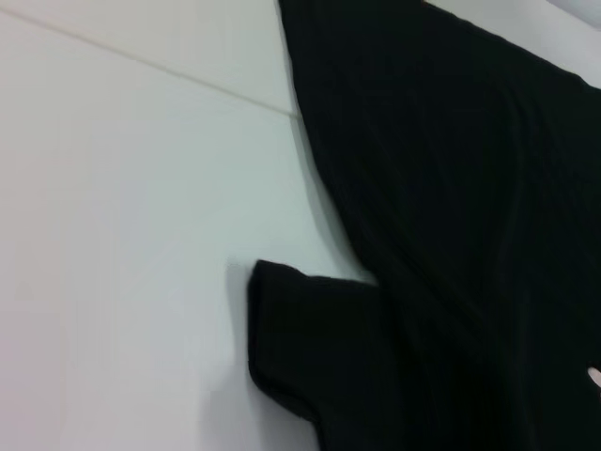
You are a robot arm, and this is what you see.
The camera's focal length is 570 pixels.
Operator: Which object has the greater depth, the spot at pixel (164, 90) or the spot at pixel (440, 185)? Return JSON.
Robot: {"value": "spot at pixel (440, 185)"}
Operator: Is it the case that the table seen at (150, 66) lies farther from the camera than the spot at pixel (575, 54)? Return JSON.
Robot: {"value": false}
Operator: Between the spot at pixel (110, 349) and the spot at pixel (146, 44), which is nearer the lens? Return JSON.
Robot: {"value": "spot at pixel (110, 349)"}
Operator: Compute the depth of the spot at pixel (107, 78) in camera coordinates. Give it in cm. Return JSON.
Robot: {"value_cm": 30.1}
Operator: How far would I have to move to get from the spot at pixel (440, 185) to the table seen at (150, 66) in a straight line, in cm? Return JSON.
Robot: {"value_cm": 19.3}
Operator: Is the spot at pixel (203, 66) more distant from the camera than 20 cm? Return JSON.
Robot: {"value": true}
